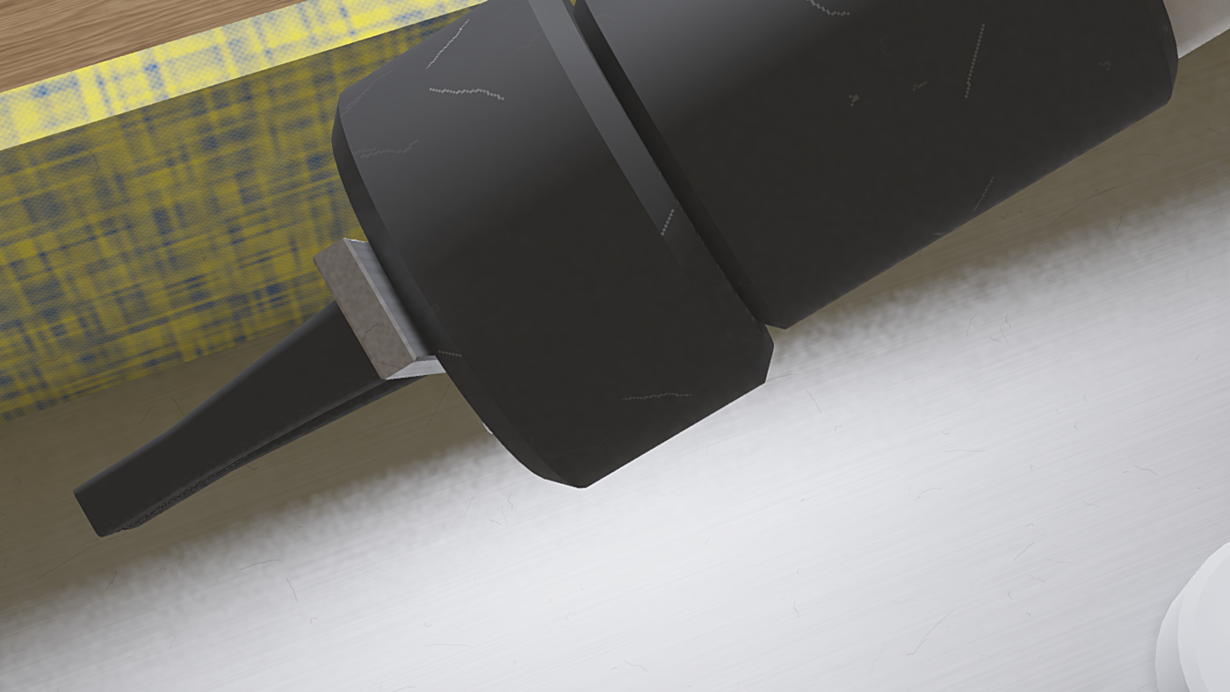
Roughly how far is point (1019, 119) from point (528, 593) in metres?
0.41

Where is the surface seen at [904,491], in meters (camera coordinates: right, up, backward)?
(0.103, -0.052, -0.684)

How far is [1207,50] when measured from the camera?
0.78m

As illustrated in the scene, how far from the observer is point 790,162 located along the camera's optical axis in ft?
0.91

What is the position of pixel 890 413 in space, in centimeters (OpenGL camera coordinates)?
(10.1, -2.5, -69.8)

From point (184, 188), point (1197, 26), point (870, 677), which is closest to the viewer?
point (1197, 26)

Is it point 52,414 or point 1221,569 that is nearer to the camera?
point 1221,569

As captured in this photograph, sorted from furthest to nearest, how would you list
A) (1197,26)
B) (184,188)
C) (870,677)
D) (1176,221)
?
(1176,221) → (870,677) → (184,188) → (1197,26)

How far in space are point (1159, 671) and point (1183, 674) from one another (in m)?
0.03

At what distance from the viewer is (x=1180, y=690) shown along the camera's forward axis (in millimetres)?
627

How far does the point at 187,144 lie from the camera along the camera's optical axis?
23.28 inches

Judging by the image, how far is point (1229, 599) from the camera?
0.63 meters

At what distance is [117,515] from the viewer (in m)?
0.31

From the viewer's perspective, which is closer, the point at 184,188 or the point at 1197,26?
the point at 1197,26

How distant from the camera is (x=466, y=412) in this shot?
69.4cm

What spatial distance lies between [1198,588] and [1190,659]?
0.03 meters

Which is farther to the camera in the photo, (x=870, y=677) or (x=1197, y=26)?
(x=870, y=677)

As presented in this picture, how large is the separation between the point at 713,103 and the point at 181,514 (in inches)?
17.39

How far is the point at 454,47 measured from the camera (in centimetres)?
28.9

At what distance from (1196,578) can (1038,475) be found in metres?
0.07

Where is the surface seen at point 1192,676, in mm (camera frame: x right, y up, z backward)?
(187, -107, -620)

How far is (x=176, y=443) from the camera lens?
1.009ft

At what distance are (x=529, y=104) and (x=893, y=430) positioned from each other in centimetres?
43.9
